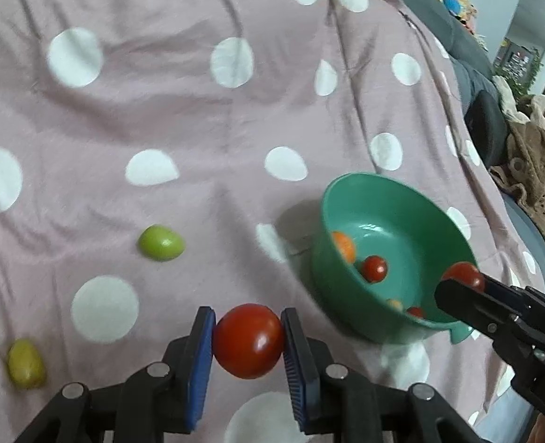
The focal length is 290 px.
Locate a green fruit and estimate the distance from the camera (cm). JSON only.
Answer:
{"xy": [160, 242], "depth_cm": 26.0}

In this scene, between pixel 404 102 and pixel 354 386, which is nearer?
pixel 354 386

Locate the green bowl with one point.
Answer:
(328, 214)

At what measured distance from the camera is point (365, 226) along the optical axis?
36.7 centimetres

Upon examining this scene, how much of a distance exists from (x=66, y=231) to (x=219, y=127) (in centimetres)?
24.1

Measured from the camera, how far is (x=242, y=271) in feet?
0.901

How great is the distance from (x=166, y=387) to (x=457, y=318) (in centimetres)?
13.5

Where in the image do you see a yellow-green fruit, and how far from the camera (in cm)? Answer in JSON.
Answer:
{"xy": [26, 363], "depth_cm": 14.0}

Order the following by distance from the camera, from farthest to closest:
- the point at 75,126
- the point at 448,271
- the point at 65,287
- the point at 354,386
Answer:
the point at 75,126 > the point at 65,287 > the point at 448,271 > the point at 354,386

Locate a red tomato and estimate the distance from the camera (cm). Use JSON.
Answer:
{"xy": [246, 350], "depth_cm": 9.6}

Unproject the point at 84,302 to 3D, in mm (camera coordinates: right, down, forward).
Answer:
(-177, 74, 220)

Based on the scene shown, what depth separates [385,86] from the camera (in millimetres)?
472

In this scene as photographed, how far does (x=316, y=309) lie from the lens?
0.772ft

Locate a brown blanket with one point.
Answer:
(541,172)

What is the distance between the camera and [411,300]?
0.310m

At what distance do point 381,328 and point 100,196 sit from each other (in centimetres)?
30.9

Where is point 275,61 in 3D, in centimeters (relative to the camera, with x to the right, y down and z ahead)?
(0.8, -23.5, 37.6)

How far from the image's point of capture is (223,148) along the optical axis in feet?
1.302

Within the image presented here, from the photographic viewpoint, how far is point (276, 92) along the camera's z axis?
1.359 ft

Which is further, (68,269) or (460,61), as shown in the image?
(460,61)

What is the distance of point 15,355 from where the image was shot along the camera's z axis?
0.139 meters

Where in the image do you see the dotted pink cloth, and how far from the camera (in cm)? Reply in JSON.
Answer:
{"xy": [157, 92], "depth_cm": 29.9}

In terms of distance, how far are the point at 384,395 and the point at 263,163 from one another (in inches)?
15.40
